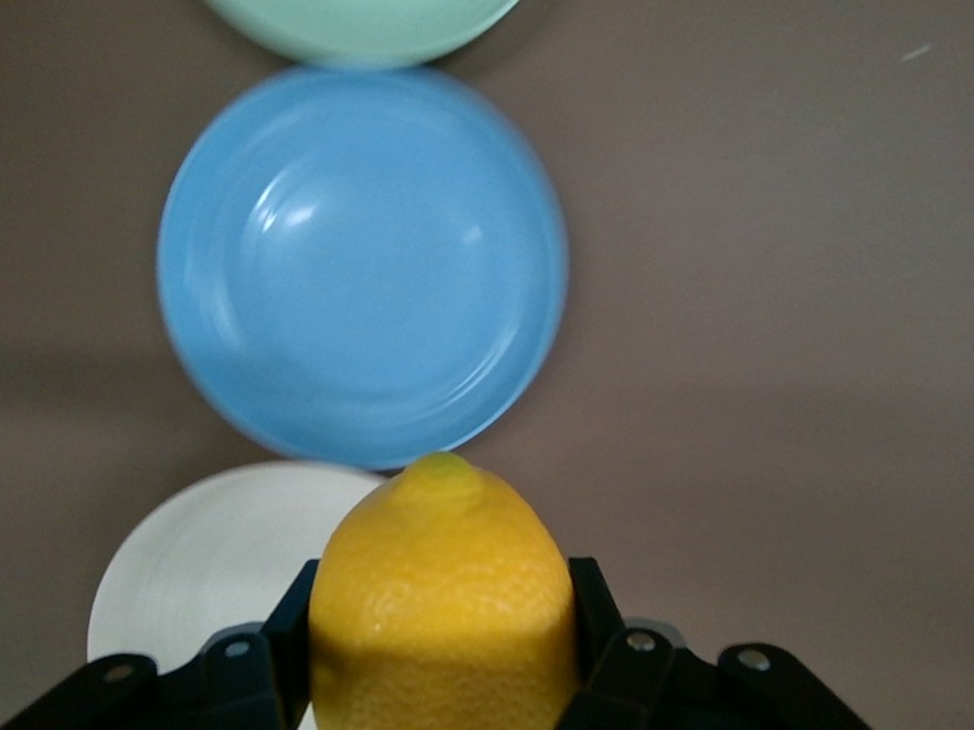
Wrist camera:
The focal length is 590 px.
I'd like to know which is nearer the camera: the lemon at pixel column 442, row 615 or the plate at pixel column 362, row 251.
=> the lemon
